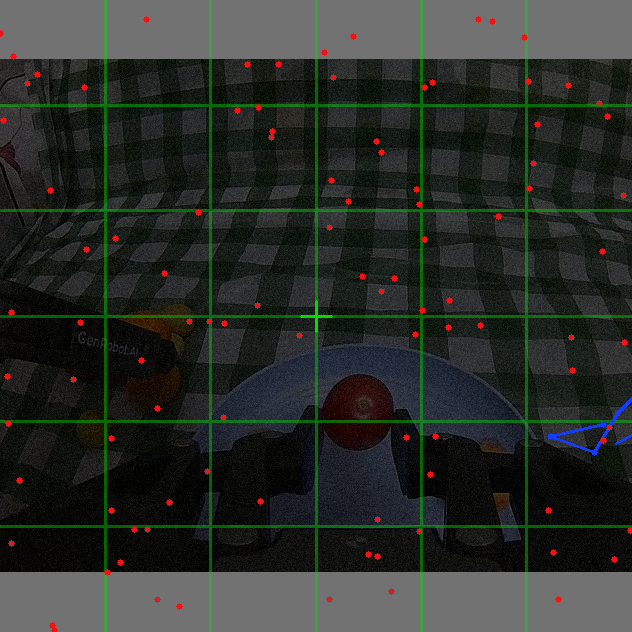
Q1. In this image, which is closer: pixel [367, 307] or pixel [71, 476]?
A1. pixel [71, 476]

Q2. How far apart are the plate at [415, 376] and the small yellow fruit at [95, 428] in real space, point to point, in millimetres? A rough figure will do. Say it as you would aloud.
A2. two hundred fourteen millimetres

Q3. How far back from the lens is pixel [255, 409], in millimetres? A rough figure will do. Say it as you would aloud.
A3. two hundred forty millimetres

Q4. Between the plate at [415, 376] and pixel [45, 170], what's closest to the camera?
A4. the plate at [415, 376]

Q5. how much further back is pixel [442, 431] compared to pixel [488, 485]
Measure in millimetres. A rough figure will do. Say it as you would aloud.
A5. one hundred fifty-eight millimetres

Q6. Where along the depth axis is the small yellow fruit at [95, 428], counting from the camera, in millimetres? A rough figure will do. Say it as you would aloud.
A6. two hundred thirty-two millimetres

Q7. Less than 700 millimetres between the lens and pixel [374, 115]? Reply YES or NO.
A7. YES

